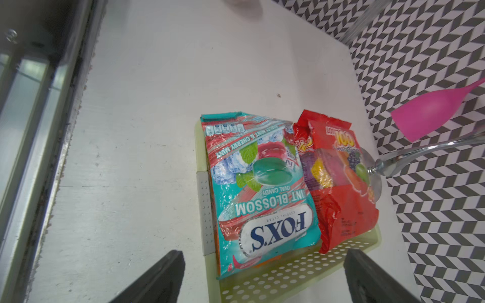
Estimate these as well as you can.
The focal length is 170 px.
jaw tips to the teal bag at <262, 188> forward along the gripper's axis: 9 centimeters
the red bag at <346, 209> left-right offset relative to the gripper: right by 12 centimeters
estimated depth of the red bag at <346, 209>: 23 centimeters
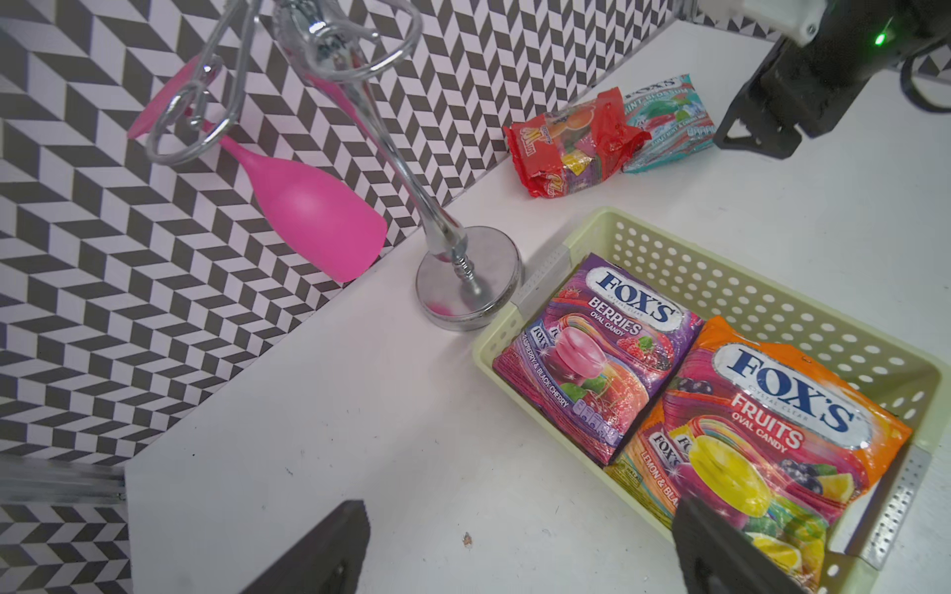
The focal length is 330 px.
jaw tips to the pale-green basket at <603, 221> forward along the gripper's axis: 30 centimeters
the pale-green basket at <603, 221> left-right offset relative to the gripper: right by 11 centimeters
